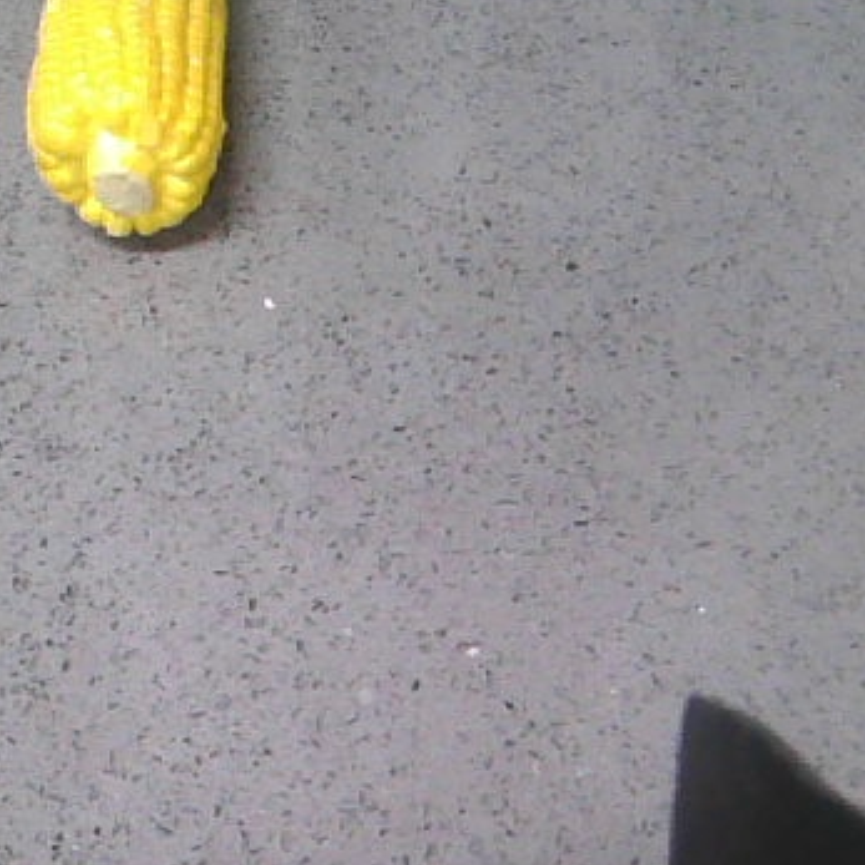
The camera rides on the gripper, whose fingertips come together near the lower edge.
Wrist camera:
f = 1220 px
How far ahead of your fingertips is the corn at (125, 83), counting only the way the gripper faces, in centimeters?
22.3 centimeters

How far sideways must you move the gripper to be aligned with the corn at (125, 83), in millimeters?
49 millimeters to the left

